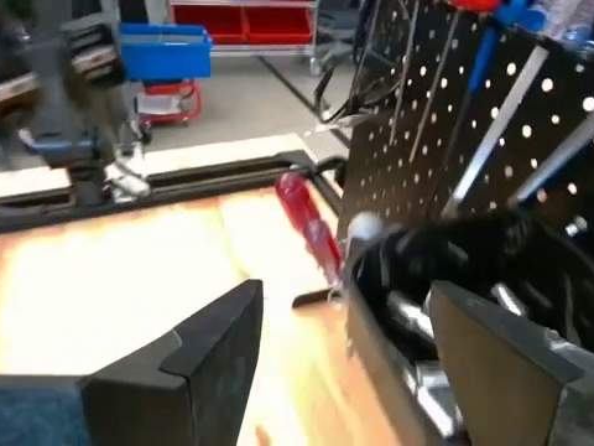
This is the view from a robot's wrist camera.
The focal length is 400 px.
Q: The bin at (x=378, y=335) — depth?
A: About 155 millimetres.
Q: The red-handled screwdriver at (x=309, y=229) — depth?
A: About 313 millimetres.
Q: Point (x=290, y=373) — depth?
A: About 440 millimetres.
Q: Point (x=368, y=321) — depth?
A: About 159 millimetres.
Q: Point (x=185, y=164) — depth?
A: About 770 millimetres.
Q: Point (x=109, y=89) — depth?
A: About 344 millimetres.
